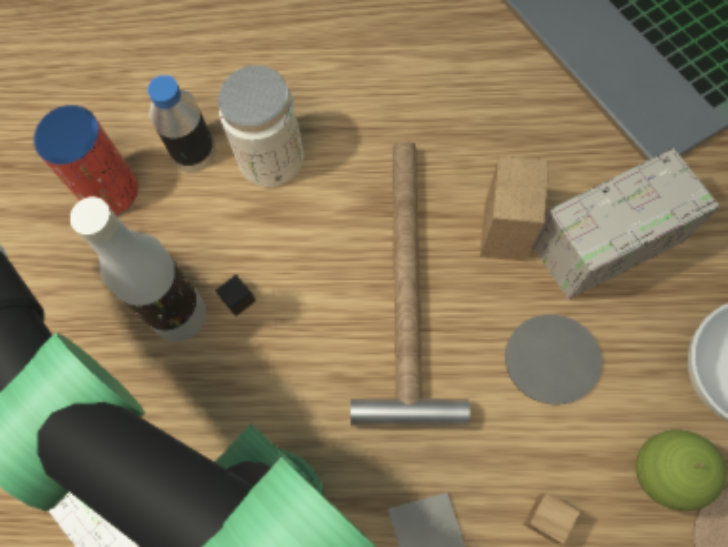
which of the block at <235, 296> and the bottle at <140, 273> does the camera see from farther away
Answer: block
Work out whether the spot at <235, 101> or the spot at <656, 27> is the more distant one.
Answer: spot at <656, 27>
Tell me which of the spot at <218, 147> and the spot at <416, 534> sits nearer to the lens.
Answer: spot at <416, 534>
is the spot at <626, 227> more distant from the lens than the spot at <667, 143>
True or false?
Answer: false
